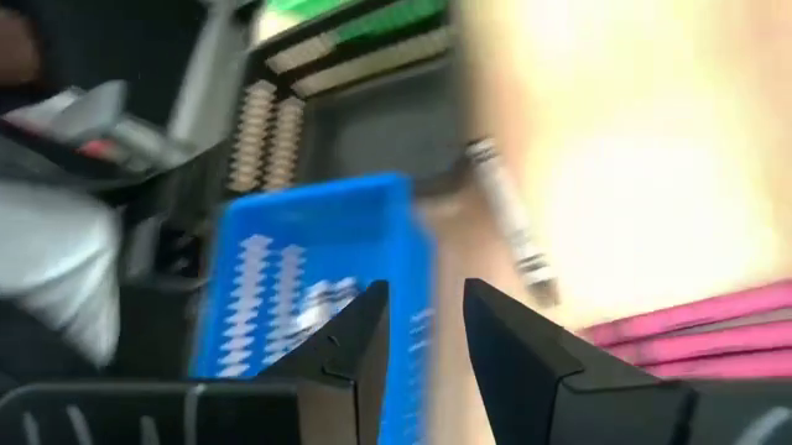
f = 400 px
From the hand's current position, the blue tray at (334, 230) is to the left.
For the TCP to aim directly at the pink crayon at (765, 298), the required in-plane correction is 115 mm right and 15 mm down.
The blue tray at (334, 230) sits 224 mm from the camera.
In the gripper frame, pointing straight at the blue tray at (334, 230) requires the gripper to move down.
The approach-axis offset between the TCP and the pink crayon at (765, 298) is 21 mm.
